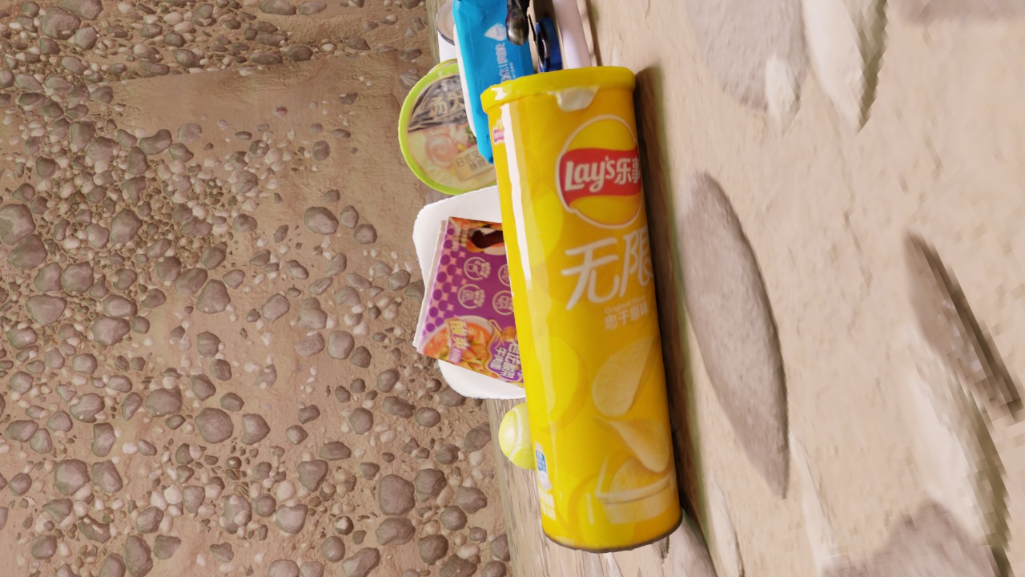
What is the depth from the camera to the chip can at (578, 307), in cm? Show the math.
Opposite edges: (557, 71), (606, 552)
Actual span across the line of sight ≈ 23.0 cm
Span in pixels = √((606 - 557)² + (552 - 71)²) = 483 px
Focal length ≈ 730 px
Depth = focal length · actual span / span in pixels = 730 · 23.0 / 483 = 34.8 cm
